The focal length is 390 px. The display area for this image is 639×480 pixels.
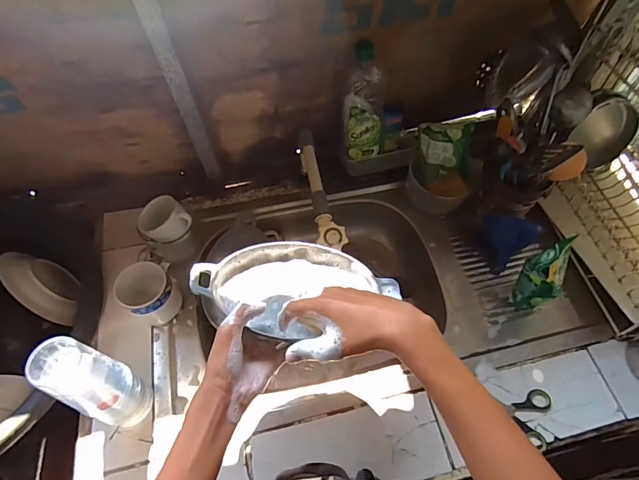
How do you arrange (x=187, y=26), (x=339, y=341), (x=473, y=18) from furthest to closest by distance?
1. (x=473, y=18)
2. (x=187, y=26)
3. (x=339, y=341)

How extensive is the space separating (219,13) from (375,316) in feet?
1.640

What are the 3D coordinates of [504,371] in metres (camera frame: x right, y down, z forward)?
(0.315, 0.222, 0.664)

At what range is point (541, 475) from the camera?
12.59 inches

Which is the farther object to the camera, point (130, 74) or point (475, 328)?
point (475, 328)

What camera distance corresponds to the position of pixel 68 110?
2.246ft

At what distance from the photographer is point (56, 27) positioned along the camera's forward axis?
55.8 centimetres

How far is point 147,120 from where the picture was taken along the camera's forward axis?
71.8cm

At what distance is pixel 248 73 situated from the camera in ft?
2.260

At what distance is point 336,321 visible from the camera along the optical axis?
40.4 centimetres

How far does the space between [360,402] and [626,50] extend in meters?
0.766

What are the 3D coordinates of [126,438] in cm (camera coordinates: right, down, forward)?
(-30.3, 31.2, 62.5)

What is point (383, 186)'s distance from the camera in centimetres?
90.1

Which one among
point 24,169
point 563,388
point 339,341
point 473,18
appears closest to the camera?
point 339,341

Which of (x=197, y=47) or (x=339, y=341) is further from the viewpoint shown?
(x=197, y=47)

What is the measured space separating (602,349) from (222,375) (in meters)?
0.644

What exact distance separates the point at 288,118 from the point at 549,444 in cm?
72.7

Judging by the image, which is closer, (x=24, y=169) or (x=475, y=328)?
(x=475, y=328)

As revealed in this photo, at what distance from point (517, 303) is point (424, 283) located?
0.567 feet

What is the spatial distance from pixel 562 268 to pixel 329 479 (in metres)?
0.490

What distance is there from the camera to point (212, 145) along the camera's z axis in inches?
31.38

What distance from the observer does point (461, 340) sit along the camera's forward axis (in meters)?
0.701

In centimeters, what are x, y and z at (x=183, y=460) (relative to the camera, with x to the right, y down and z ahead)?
(-13.0, 21.2, 38.2)
